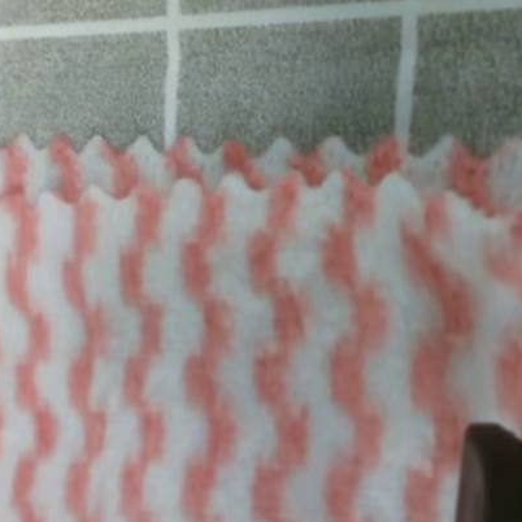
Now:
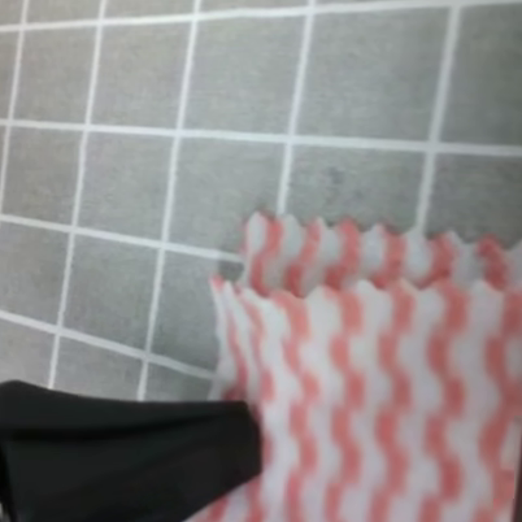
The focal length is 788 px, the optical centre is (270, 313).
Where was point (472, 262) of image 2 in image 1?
[44, 172]
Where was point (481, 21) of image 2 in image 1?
out of view
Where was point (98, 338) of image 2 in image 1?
out of view
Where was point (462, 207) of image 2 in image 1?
[30, 105]
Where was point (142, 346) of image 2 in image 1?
out of view
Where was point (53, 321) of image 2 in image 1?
out of view
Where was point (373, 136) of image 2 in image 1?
out of view
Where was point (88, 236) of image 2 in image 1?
out of view
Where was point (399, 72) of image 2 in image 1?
out of view
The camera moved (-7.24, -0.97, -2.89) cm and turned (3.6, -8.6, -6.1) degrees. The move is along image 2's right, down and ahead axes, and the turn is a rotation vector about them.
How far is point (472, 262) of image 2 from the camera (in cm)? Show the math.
Match in image 1: (44, 172)
Lens distortion: small
Corrected for the turn = (44, 172) rotated by (-3.6, 8.6, 6.1) degrees = (182, 210)
Parallax in x = 182 - 472 = -290 px
Pixels from centre = 182 - 270 = -88 px
Depth = (focal length × move right - pixels from centre × move ahead) / parallax = (788 × (-7.24) - (-88) × (-2.89)) / (-290) = (-5705.12 - 254.32) / (-290) = -5959.44 / (-290) = 20.5 cm
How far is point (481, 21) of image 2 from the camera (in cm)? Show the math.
Match in image 1: out of view, so can't triangulate
Depth by eye ≈ 21.0 cm
